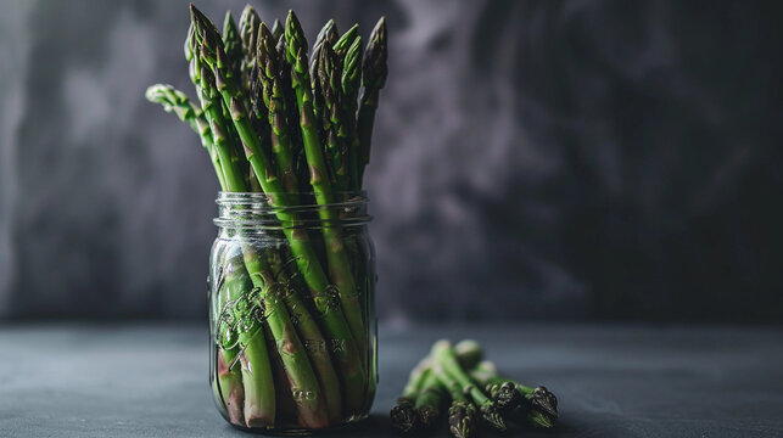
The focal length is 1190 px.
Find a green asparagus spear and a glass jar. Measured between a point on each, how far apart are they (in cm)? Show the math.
Green asparagus spear: at (286, 217), depth ≈ 61.7 cm
Glass jar: at (292, 312), depth ≈ 61.1 cm
Difference across the image ≈ 4.9 cm
Depth difference = 61.7 - 61.1 = 0.6 cm
Straight-line distance = sqrt(difference across the image^2 + depth difference^2) = sqrt(4.9^2 + 0.6^2) = 4.9 cm
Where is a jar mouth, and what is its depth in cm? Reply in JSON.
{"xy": [291, 211], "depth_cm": 61.6}
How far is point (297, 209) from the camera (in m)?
0.617
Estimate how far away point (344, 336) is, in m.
0.620
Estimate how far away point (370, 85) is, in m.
0.667
